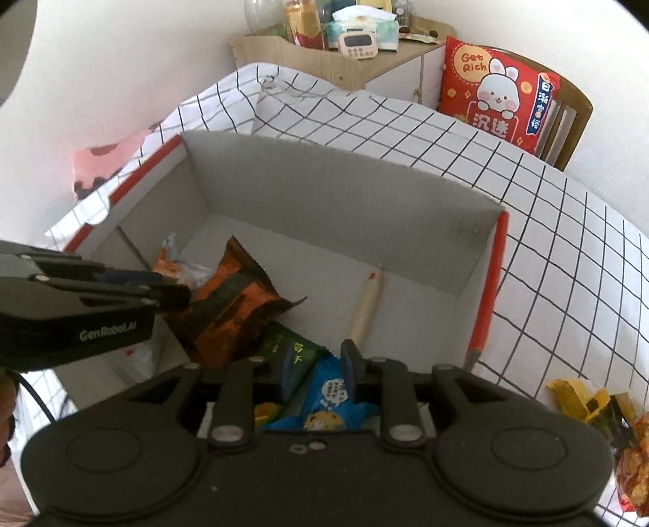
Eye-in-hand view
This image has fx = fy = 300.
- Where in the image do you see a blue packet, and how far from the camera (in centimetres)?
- (x=329, y=401), 17.6 centimetres
